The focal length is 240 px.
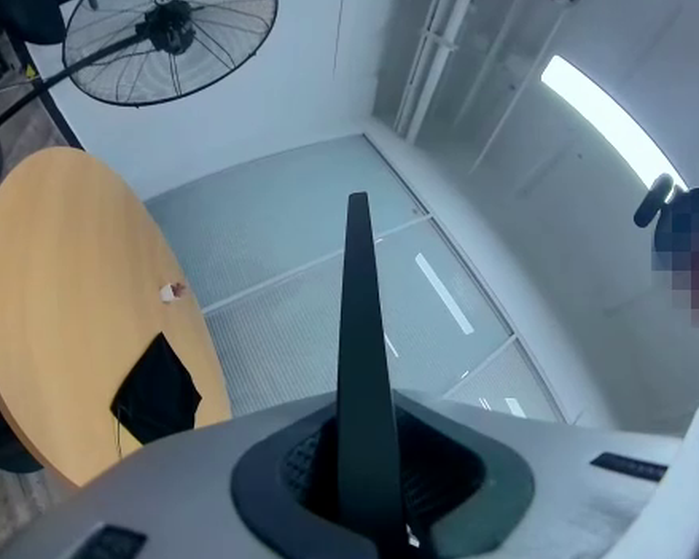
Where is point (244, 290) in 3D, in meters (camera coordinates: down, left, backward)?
(0.069, 0.640, -1.425)

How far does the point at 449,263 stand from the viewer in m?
1.667

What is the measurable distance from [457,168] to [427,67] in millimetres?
978

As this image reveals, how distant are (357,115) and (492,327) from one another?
7.720ft

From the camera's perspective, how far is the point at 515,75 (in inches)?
59.04

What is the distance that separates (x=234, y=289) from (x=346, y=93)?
197.9 cm

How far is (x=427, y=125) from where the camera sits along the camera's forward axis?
2317mm

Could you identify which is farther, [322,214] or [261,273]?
[322,214]

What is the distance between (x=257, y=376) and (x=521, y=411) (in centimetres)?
167.1

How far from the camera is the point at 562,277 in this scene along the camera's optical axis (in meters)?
1.755

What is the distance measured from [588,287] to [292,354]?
267.1 cm

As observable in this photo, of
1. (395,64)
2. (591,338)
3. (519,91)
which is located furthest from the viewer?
(395,64)

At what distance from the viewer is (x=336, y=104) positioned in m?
1.983

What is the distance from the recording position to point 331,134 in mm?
2083

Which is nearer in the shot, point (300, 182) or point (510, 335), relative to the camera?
point (510, 335)

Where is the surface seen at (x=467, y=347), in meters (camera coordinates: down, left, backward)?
(0.449, -0.753, -1.418)

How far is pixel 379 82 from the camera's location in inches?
77.20

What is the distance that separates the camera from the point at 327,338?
136.1 cm

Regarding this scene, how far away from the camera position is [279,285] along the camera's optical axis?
145.8 centimetres

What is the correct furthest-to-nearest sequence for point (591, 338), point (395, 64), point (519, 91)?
1. point (395, 64)
2. point (591, 338)
3. point (519, 91)

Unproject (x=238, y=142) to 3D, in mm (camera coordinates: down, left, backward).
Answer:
(-1137, 952, -1786)

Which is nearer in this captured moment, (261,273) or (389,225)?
(261,273)

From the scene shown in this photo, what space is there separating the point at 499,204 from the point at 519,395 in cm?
168.8
